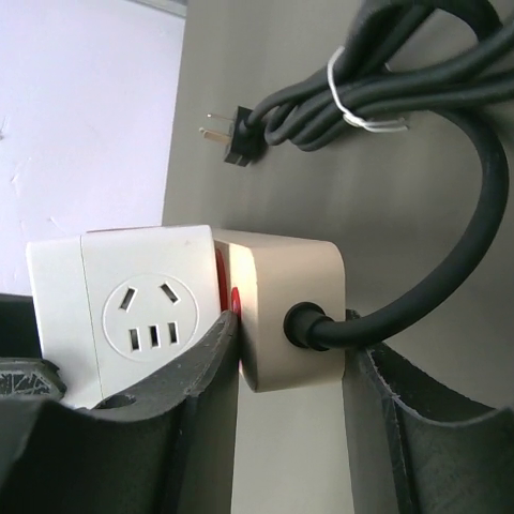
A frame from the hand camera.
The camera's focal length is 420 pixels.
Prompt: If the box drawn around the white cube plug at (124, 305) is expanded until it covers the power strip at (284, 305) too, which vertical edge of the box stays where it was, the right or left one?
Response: left

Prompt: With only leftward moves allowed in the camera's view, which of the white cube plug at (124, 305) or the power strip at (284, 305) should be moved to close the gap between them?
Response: the power strip

